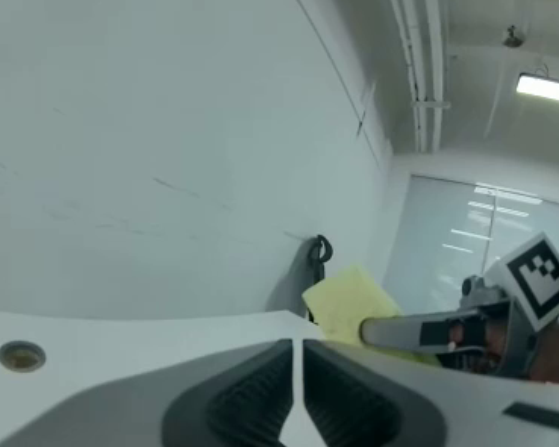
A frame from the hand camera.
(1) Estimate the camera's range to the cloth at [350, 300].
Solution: 21.3 cm
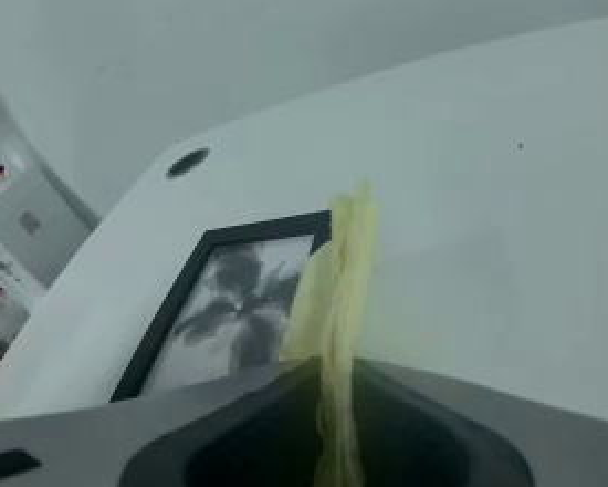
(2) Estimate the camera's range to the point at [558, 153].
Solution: 17.3 cm
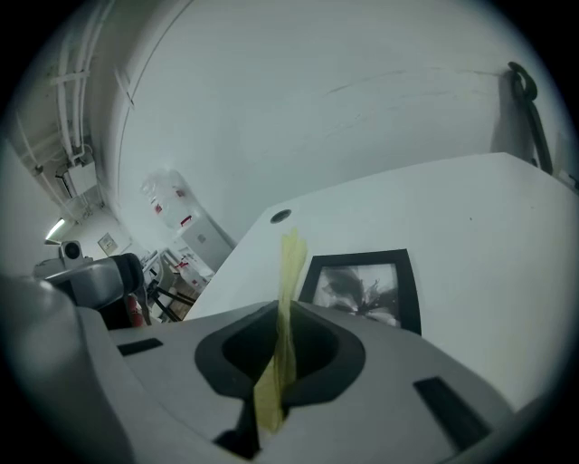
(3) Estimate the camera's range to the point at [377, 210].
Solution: 21.3 cm
